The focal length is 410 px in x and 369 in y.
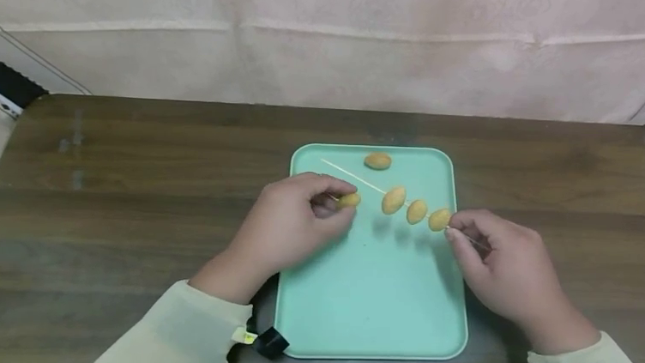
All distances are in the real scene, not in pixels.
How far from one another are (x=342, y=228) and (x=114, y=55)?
1.228 ft

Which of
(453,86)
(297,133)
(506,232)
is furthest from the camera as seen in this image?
(297,133)

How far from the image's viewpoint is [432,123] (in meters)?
0.62

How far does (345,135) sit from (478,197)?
213mm

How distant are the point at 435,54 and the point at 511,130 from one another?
210 mm

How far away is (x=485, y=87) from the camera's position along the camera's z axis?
1.782ft

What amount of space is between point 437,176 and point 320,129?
0.618 feet

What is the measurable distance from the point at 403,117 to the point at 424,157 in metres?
0.10

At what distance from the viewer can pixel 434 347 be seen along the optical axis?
435 mm

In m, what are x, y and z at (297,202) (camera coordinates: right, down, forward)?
(-0.025, 0.024, 0.411)

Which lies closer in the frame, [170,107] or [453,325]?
[453,325]

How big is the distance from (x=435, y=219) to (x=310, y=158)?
8.29 inches

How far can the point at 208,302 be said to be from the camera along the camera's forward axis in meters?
0.37

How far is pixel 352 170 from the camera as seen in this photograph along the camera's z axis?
55.0cm

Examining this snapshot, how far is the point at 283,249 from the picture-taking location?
40.0cm

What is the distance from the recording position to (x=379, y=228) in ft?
1.71

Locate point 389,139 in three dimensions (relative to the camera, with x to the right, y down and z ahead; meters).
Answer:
(0.098, -0.068, 0.598)

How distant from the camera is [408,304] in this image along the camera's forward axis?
465 mm

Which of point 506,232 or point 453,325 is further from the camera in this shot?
point 453,325

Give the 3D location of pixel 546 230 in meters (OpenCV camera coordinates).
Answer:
(0.296, 0.071, 0.508)

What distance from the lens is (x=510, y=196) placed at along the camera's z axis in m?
0.54

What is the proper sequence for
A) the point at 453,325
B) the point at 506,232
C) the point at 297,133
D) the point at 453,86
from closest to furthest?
1. the point at 506,232
2. the point at 453,325
3. the point at 453,86
4. the point at 297,133
